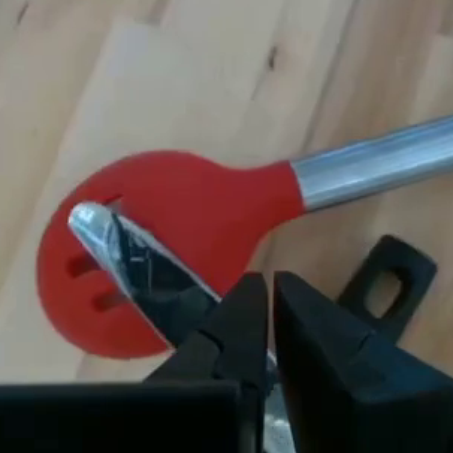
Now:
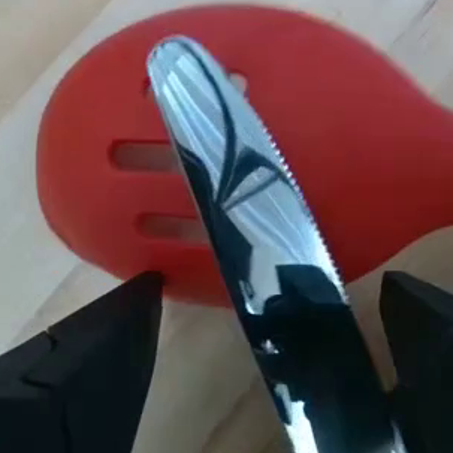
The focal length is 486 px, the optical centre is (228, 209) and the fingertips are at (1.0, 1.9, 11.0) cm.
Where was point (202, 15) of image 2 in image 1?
[102, 174]
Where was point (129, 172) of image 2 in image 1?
[81, 276]
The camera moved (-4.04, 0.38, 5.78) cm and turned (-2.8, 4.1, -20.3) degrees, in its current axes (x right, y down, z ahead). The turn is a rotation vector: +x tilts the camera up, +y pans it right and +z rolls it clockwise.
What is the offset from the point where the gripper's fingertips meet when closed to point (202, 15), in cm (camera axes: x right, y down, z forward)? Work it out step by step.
Same point in image 1: (102, 174)
Lens distortion: small
Without the rotation = (102, 174) rotated by (2.8, -4.1, 20.3) degrees = (89, 101)
Disparity in x = 89 - 202 = -113 px
Pixels from centre = 89 - 228 = -139 px
Depth = (focal length * move right - pixels from centre * move ahead) / disparity = (486 * (-4.04) - (-139) * 5.78) / (-113) = (-1963.44 - (-803.42)) / (-113) = -1160.02 / (-113) = 10.3 cm
Right of the camera = (x - centre x) * depth / focal length = (202 - 228) * 10.3 / 486 = -0.6 cm
Down from the camera = (y - centre y) * depth / focal length = (15 - 209) * 10.3 / 486 = -4.1 cm
From the fingertips = (right, down, depth) - fingertips = (-0.6, -4.1, 10.3) - (1.0, 1.9, 11.0) = (-1.6, -6.0, -0.7) cm
Between the fingers? no
